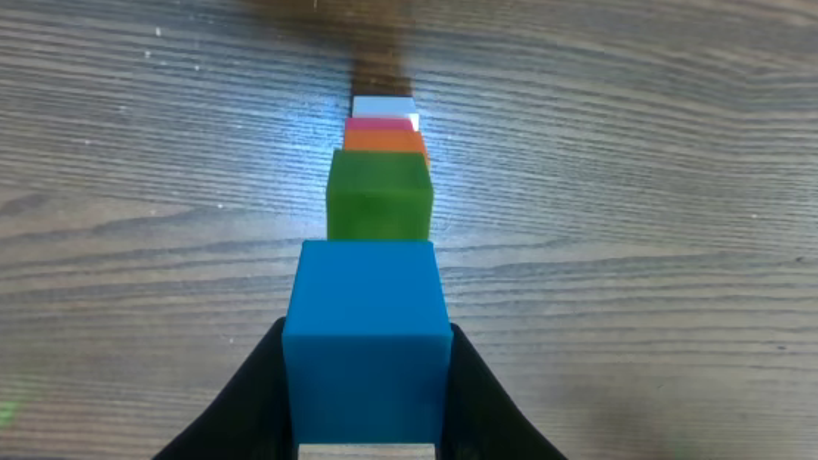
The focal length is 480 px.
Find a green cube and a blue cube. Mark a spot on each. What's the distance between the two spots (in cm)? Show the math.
Green cube: at (379, 192), depth ~ 11.7 cm
Blue cube: at (366, 329), depth ~ 7.5 cm
Difference in the image plane ~ 2.2 cm
Depth difference = 11.7 - 7.5 = 4.2 cm
Distance = sqrt(difference in the image plane**2 + depth difference**2) = sqrt(2.2**2 + 4.2**2) = 4.7 cm
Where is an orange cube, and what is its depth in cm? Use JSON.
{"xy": [413, 143], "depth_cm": 14.9}
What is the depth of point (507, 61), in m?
0.201
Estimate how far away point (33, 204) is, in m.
0.227
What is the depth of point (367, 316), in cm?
7.7
